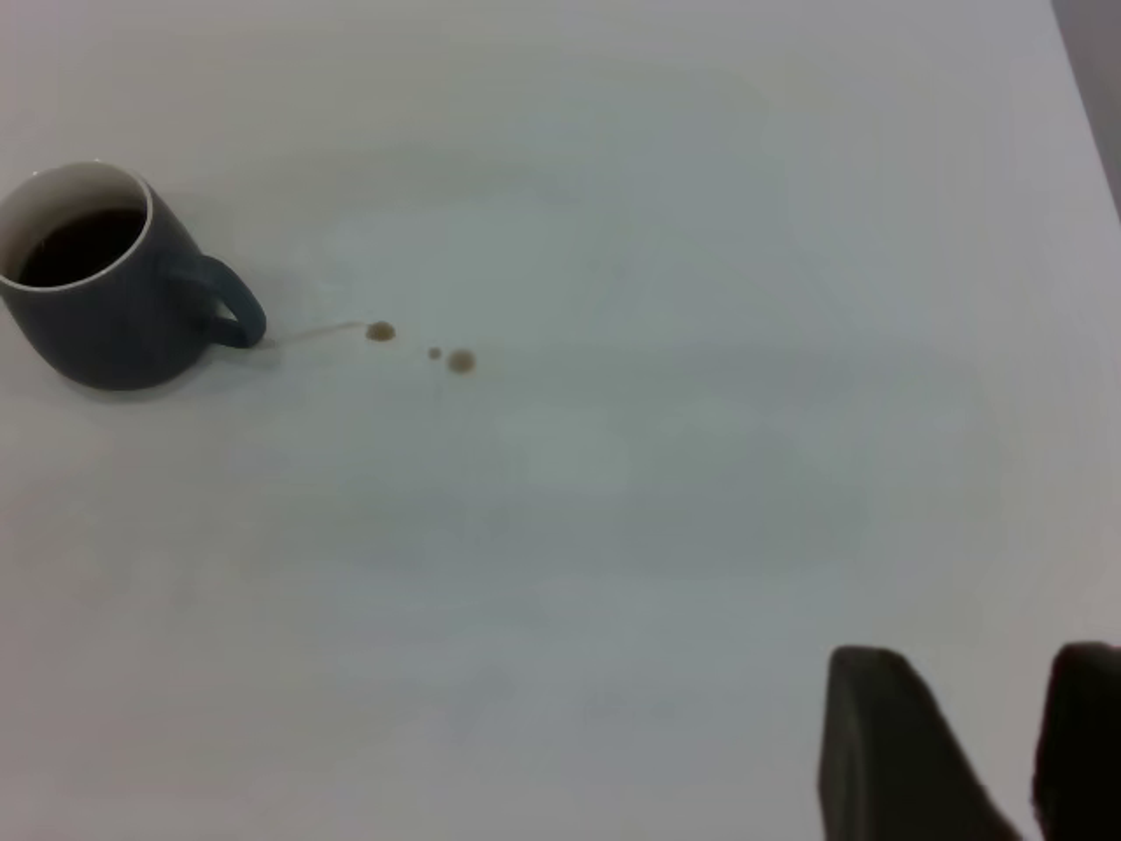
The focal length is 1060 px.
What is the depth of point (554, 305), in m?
0.585
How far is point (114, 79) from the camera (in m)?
0.678
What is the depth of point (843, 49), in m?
0.682
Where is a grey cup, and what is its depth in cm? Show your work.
Location: (107, 281)
Edges: (42, 357), (180, 223)
Apparent size = √((180 - 42)² + (357 - 223)²) = 192 px
Actual size ≈ 9.8 cm
Depth = focal length · actual size / apparent size = 1060 · 9.8 / 192 = 54.1 cm
